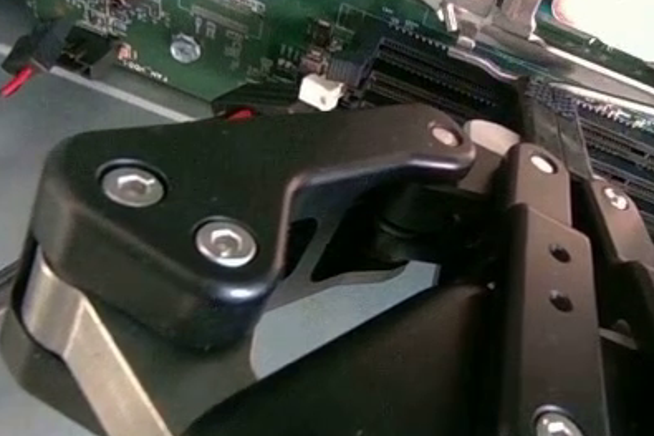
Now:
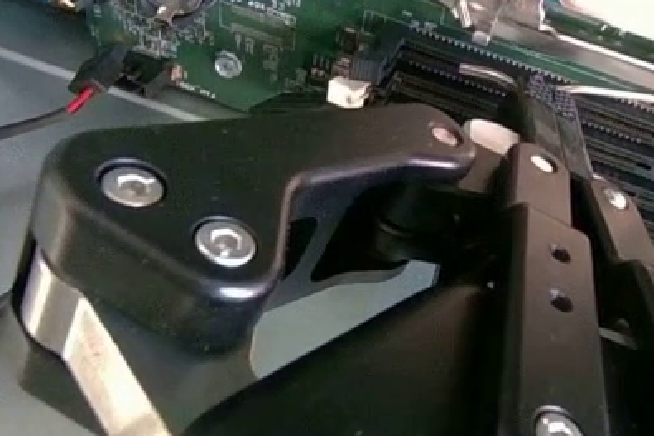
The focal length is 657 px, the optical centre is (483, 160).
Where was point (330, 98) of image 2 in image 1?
[302, 96]
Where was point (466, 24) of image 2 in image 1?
[451, 27]
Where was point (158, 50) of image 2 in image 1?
[104, 27]
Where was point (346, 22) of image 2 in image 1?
[320, 14]
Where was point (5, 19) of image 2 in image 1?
out of view
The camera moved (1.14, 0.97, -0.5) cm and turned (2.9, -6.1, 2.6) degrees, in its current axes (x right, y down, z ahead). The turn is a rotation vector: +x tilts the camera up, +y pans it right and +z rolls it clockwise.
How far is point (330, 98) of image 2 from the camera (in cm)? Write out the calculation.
In image 1: (302, 96)
Lens distortion: small
Corrected for the turn = (302, 96) rotated by (-2.9, 6.1, -2.6) degrees = (374, 137)
Shift in x = 374 - 330 = 44 px
Pixels from centre = 374 - 483 = -109 px
Depth = (focal length · move right - pixels from centre · move ahead) / shift = (657 · 1.14 - (-109) · (-0.5)) / 44 = (748.98 - 54.5) / 44 = 694.48 / 44 = 15.8 cm
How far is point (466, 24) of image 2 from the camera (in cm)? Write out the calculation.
In image 1: (451, 27)
Lens distortion: small
Corrected for the turn = (451, 27) rotated by (-2.9, 6.1, -2.6) degrees = (516, 61)
Shift in x = 516 - 466 = 50 px
Pixels from centre = 516 - 483 = 33 px
Depth = (focal length · move right - pixels from centre · move ahead) / shift = (657 · 1.14 - 33 · (-0.5)) / 50 = (748.98 - (-16.5)) / 50 = 765.48 / 50 = 15.3 cm
